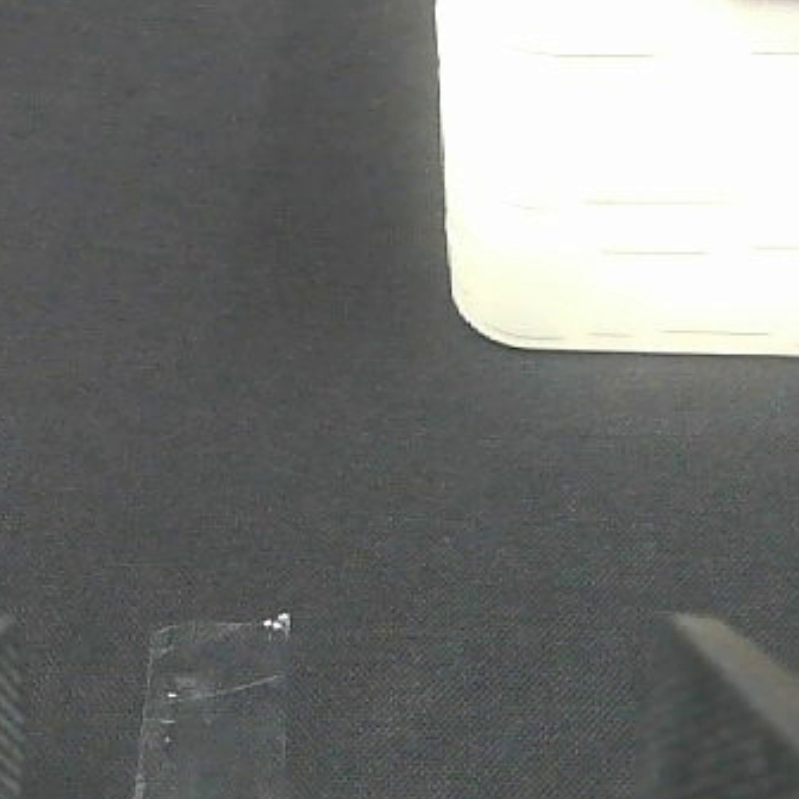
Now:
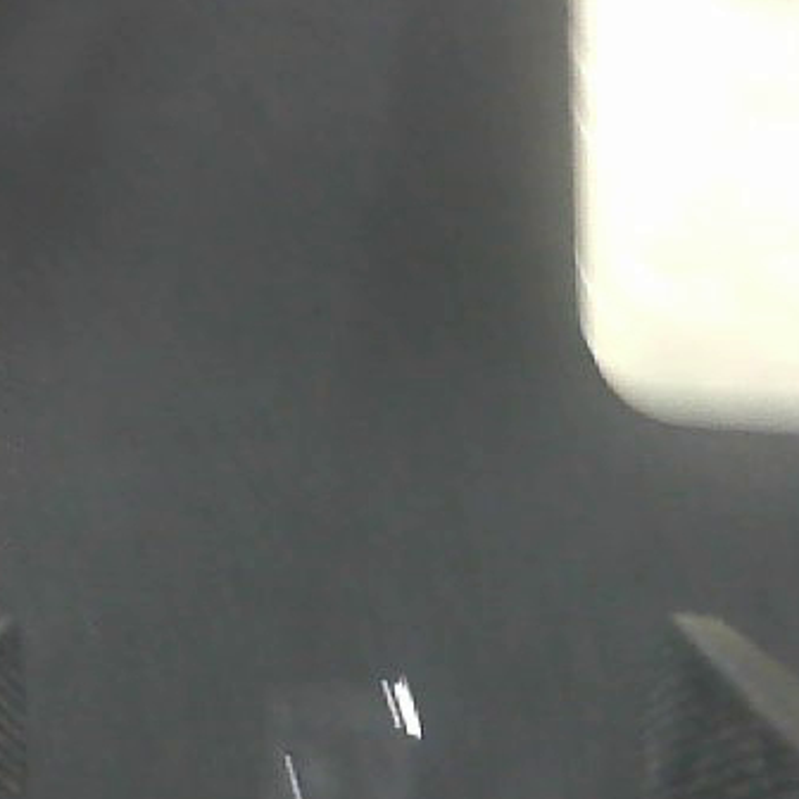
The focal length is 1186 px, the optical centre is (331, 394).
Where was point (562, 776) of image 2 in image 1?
[430, 684]
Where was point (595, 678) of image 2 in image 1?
[460, 594]
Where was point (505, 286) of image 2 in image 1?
[369, 243]
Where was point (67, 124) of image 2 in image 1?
out of view
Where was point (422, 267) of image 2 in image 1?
[289, 228]
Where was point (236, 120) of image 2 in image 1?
[106, 98]
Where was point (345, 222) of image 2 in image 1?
[215, 189]
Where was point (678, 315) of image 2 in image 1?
[526, 249]
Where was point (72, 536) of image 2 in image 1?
out of view
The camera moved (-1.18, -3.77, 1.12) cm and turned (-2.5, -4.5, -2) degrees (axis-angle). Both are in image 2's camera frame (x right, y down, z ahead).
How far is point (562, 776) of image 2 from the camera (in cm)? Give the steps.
In image 1: (430, 684)
Lens distortion: small
Corrected for the turn = (430, 684) rotated by (2.5, 4.5, 2) degrees = (514, 637)
Parallax in y = 637 − 776 = -139 px
Pixels from centre = 637 − 394 = 243 px
Depth = (focal length × move down − pixels from centre × move ahead) ÷ parallax = (1186 × (-3.77) − 243 × 1.12) ÷ (-139) = (-4471.22 − 272.16) ÷ (-139) = -4743.38 ÷ (-139) = 34.1 cm
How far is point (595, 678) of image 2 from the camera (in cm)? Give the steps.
In image 1: (460, 594)
Lens distortion: small
Corrected for the turn = (460, 594) rotated by (2.5, 4.5, 2) degrees = (548, 549)
Parallax in y = 549 − 678 = -129 px
Pixels from centre = 549 − 394 = 155 px
Depth = (focal length × move down − pixels from centre × move ahead) ÷ parallax = (1186 × (-3.77) − 155 × 1.12) ÷ (-129) = (-4471.22 − 173.6) ÷ (-129) = -4644.82 ÷ (-129) = 36.0 cm
